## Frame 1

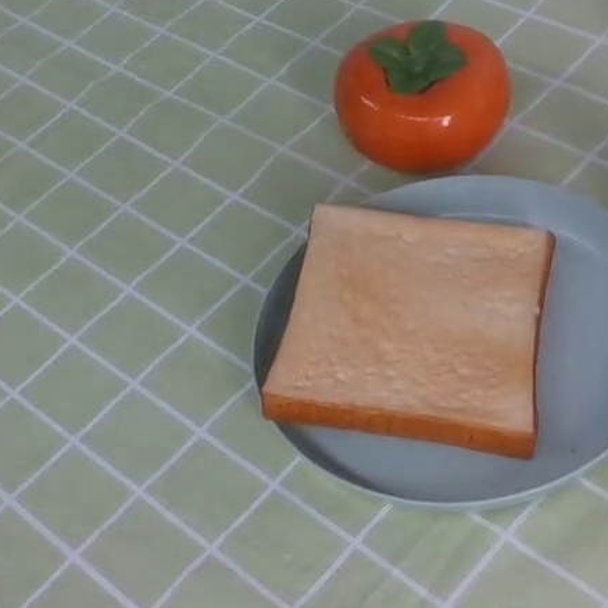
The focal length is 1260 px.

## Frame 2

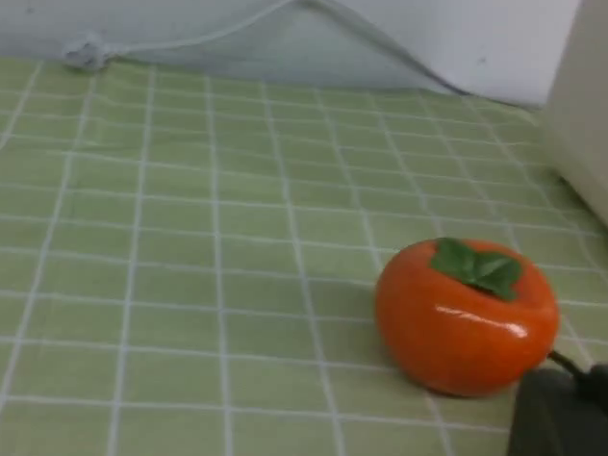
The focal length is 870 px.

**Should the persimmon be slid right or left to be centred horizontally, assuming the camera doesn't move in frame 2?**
left

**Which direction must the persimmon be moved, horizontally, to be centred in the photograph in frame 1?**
left

